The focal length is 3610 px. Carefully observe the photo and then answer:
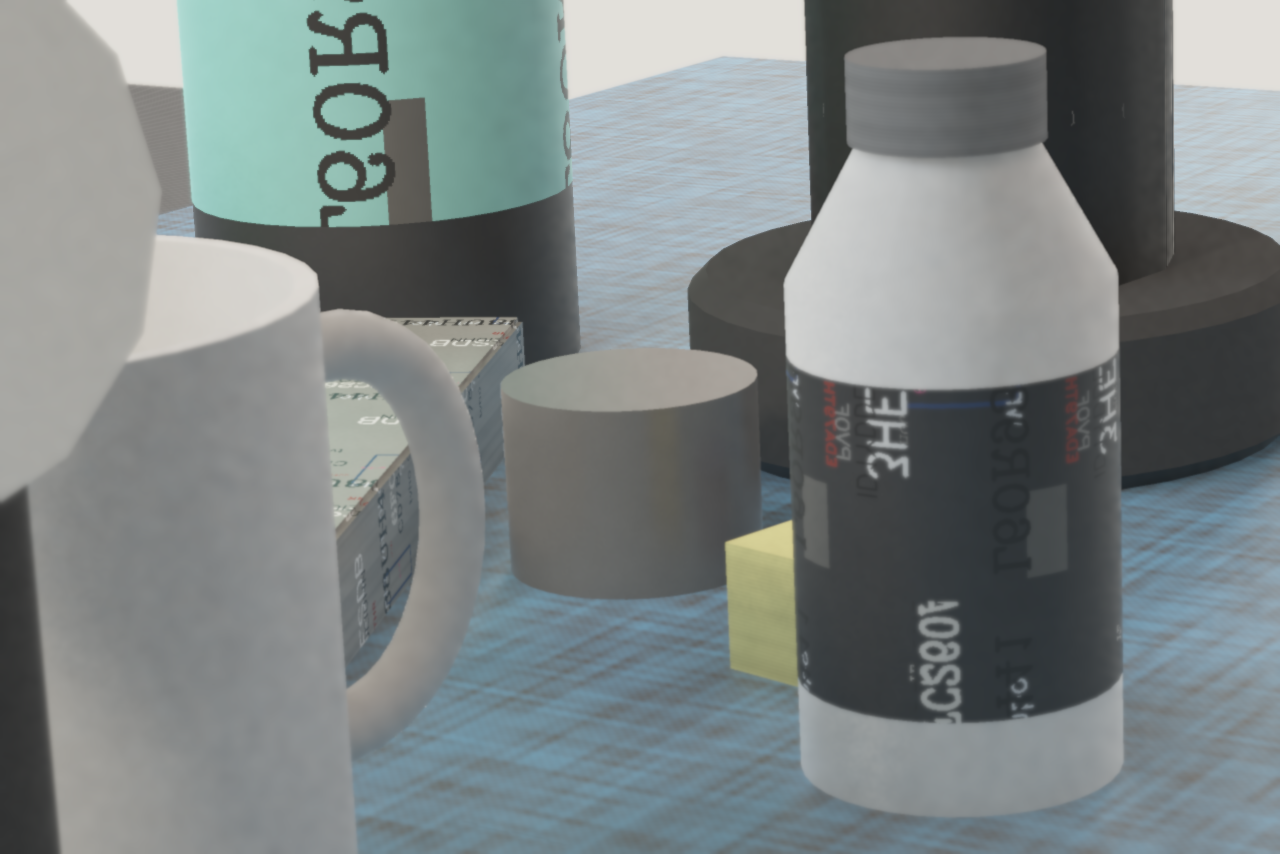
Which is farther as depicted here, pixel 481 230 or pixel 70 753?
pixel 481 230

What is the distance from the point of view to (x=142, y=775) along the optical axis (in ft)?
1.483

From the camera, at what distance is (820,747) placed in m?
0.556

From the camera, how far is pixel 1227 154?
1.041 metres

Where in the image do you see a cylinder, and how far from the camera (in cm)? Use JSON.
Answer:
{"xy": [630, 470], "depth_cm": 65.0}

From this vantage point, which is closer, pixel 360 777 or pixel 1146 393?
pixel 360 777

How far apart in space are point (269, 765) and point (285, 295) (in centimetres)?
6.6

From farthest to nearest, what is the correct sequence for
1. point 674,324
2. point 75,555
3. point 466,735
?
point 674,324 > point 466,735 > point 75,555

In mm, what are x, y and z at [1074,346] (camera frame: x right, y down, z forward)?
(64, -12, 532)

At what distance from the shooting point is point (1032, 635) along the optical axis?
0.538 m

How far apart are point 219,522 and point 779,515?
264 millimetres

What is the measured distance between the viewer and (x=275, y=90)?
2.599ft

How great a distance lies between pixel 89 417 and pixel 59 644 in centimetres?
10.9

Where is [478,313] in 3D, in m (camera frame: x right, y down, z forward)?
(-0.036, -0.025, 0.807)

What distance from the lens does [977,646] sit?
21.14 inches

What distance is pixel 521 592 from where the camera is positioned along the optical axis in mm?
664

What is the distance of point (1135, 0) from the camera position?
0.719 metres

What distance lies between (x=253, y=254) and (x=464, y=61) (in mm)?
300
